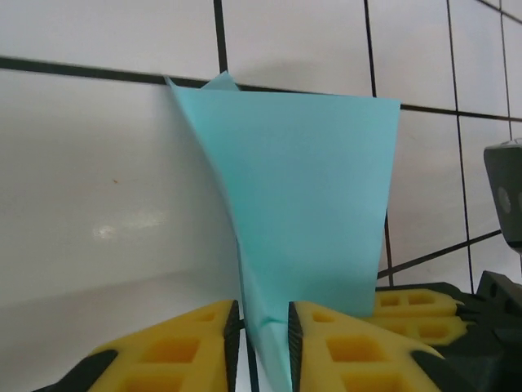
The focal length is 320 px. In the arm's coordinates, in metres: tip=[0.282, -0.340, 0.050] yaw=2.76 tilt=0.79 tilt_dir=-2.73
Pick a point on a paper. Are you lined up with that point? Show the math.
Paper: pixel (310, 196)
Going straight down, the gripper lands at: (203, 290)
Offset right in the image ≈ 0.038 m
Offset up in the image ≈ 0.038 m
Image right, in the arm's axes = (cos(yaw), sin(yaw)) = (cos(2.76), sin(2.76)) = (-0.928, 0.372)
Image up, in the arm's axes = (-sin(yaw), cos(yaw)) = (-0.372, -0.928)
Move = offset right × image right + offset up × image up = 0.038 × (-0.928, 0.372) + 0.038 × (-0.372, -0.928) = (-0.049, -0.021) m
Goal = tip + move = (0.282, -0.340) + (-0.049, -0.021) = (0.233, -0.361) m
Length of the move = √((-0.049)² + (-0.021)²) = 0.053 m
Lined up (within 0.02 m)? 0.053 ≥ 0.02, so no
